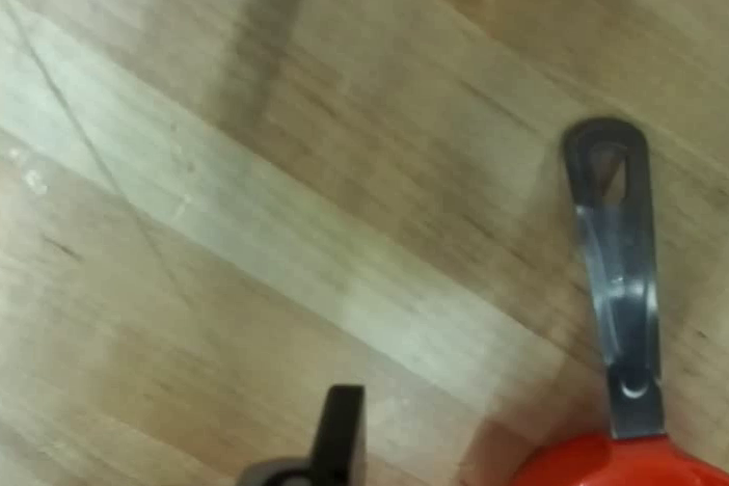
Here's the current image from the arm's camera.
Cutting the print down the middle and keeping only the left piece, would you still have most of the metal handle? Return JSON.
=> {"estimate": "no"}
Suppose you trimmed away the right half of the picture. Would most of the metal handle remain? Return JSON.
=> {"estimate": "no"}
